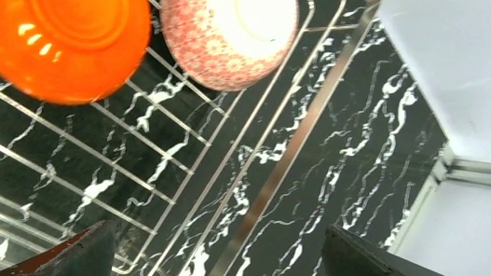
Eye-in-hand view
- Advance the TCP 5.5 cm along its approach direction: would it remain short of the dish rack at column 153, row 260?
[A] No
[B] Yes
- [B] Yes
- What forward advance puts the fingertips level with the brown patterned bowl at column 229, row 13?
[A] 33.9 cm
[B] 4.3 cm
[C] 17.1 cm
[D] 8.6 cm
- [C] 17.1 cm
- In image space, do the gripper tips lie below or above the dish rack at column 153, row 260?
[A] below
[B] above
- [B] above
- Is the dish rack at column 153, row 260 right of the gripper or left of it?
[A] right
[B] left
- [B] left
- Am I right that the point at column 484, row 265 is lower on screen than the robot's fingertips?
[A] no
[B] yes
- [B] yes
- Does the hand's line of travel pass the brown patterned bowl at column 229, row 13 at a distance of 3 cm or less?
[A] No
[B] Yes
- [B] Yes
